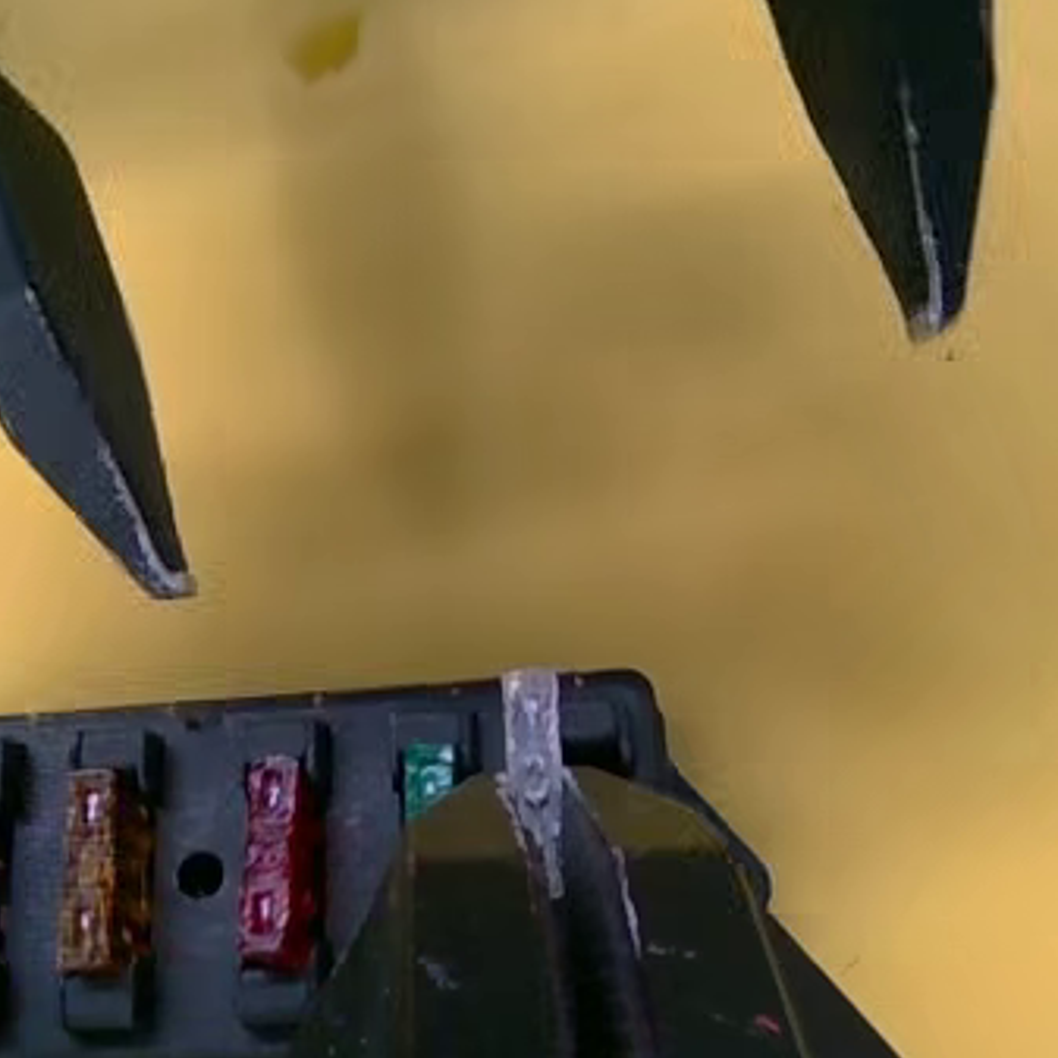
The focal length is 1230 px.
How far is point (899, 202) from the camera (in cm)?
11.1
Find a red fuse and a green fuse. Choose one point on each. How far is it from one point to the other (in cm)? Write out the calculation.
Red fuse: pixel (284, 824), depth ≈ 12.3 cm
Green fuse: pixel (431, 761), depth ≈ 12.5 cm
Offset in the image plane ≈ 1.6 cm
Depth offset = 12.5 - 12.3 = 0.2 cm
Distance = sqrt(offset in the image plane^2 + depth offset^2) = sqrt(1.6^2 + 0.2^2) = 1.6 cm
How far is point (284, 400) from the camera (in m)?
0.167
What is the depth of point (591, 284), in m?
0.164
